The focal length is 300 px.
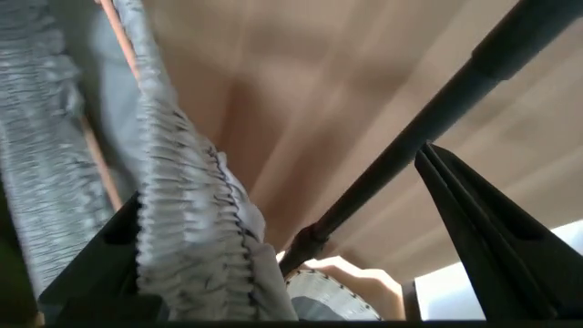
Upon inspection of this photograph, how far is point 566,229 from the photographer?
73.5 centimetres

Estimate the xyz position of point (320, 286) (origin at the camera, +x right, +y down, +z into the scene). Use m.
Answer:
(0.075, 0.299, 0.729)

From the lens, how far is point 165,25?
0.420 m

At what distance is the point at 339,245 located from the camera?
3.431 feet

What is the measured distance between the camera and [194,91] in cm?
51.1

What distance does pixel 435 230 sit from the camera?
0.877 metres

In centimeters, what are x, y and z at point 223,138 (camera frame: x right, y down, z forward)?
(-13.4, -5.2, 61.0)

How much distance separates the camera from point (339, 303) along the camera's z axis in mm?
737

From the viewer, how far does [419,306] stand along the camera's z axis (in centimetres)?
111.5

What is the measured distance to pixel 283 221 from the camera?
898 millimetres

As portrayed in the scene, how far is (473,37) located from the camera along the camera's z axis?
398mm

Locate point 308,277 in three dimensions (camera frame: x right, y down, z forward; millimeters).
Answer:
(46, 271, 716)
